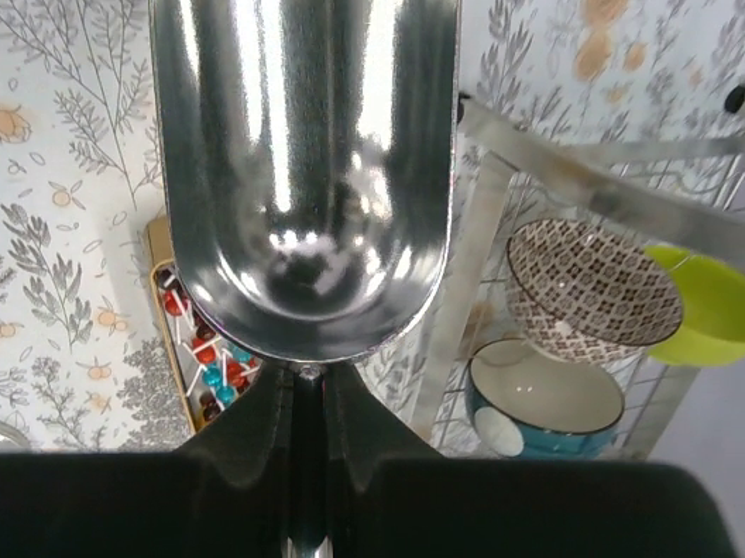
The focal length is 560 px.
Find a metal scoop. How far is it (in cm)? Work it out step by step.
Location: (306, 52)
Opposite edges: (162, 151), (452, 151)
Size in the image = 452 − 162 = 290 px
Actual size ≈ 5.8 cm
Depth = focal length × actual size ÷ size in the image = 560 × 5.8 ÷ 290 = 11.2 cm
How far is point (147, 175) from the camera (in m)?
0.323
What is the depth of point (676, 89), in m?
0.418
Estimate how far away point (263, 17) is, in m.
0.105
